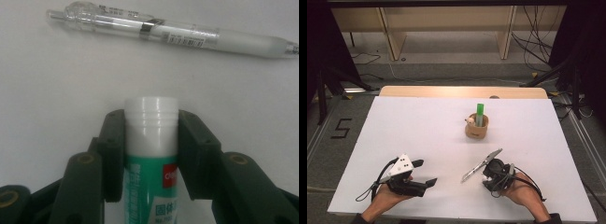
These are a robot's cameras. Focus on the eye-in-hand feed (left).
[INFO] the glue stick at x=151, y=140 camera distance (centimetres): 7.6
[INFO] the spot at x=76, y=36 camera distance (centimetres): 11.8
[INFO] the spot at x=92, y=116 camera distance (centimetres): 11.5
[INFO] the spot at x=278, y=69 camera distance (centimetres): 13.0
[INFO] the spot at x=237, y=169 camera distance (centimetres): 6.4
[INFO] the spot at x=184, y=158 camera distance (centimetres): 7.9
